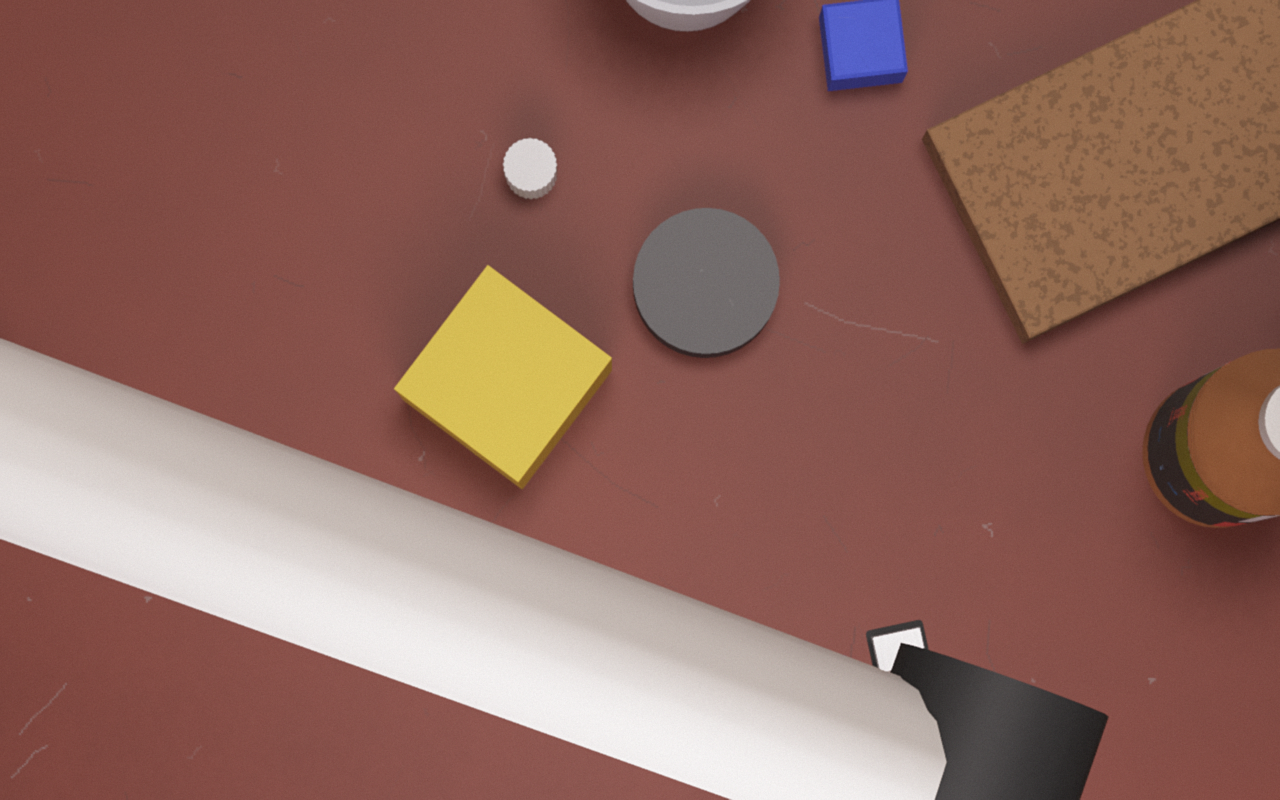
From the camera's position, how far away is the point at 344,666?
142.4cm

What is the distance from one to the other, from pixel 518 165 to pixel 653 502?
0.14 m

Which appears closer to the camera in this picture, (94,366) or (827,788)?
(827,788)

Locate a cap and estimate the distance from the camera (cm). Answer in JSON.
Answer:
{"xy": [530, 168], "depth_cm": 141.4}

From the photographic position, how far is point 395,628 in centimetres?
90.5

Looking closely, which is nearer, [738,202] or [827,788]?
[827,788]

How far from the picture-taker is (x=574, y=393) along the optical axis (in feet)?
4.50

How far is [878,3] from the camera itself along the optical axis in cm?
141.4

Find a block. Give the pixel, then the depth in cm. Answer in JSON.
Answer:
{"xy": [504, 377], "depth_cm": 137.3}

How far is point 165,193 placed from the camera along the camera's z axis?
143.7cm

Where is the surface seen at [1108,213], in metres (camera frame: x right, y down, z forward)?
(0.183, -0.073, 1.411)

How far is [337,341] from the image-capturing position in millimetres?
1433

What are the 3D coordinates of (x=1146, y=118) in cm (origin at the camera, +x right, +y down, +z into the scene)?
(19.8, -11.0, 141.4)

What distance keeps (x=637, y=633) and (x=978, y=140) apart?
53.0 cm

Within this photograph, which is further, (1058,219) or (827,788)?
(1058,219)

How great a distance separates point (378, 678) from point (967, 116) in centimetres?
32.0

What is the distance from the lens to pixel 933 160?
1435 millimetres

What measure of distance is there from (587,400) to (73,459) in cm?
55.9

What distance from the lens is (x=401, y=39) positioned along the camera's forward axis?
1.44 meters
